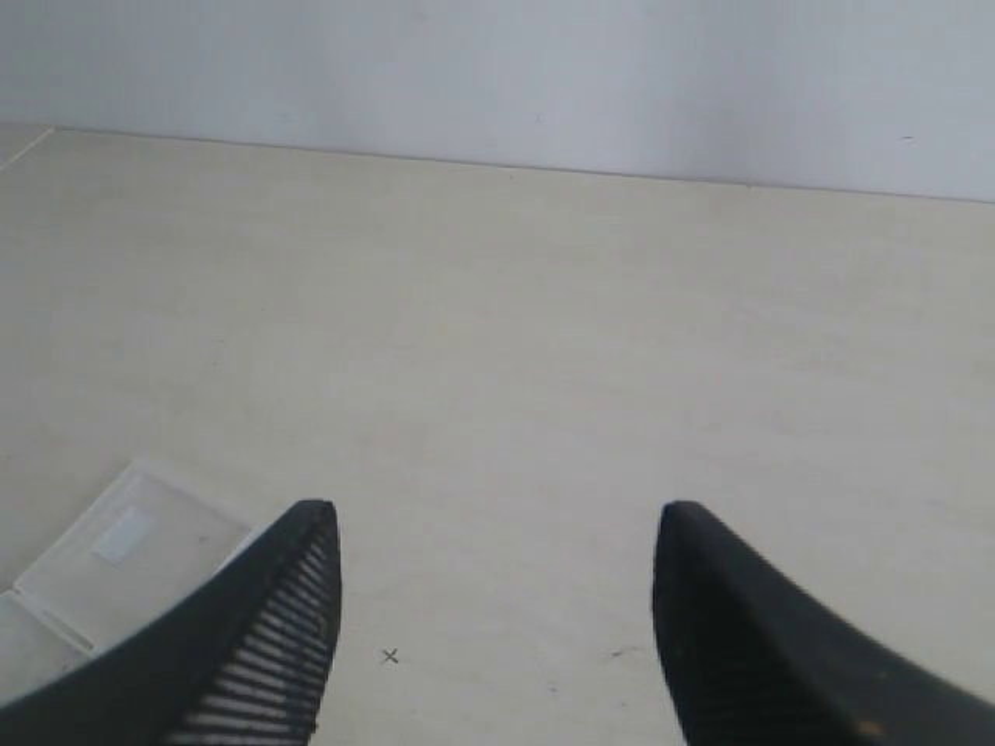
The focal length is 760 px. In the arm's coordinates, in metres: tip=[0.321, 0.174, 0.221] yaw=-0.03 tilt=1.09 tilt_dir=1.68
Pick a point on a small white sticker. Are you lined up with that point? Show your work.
Small white sticker: at (126, 535)
Spot straight below the gripper: below the image
Offset right in the image ≈ -0.289 m
Offset up in the image ≈ 0.162 m
Image right, in the arm's axes = (cos(yaw), sin(yaw)) = (cos(-0.03), sin(-0.03)) = (1.000, -0.030)
Image up, in the arm's axes = (-sin(yaw), cos(yaw)) = (0.030, 1.000)
Move = offset right × image right + offset up × image up = -0.289 × (1.000, -0.030) + 0.162 × (0.030, 1.000) = (-0.284, 0.171) m
Target = tip + move = (0.321, 0.174) + (-0.284, 0.171) = (0.037, 0.345) m
Distance to move = √((-0.284)² + 0.171²) = 0.332 m
Lined up (within 0.02 m)? 0.332 ≥ 0.02, so no
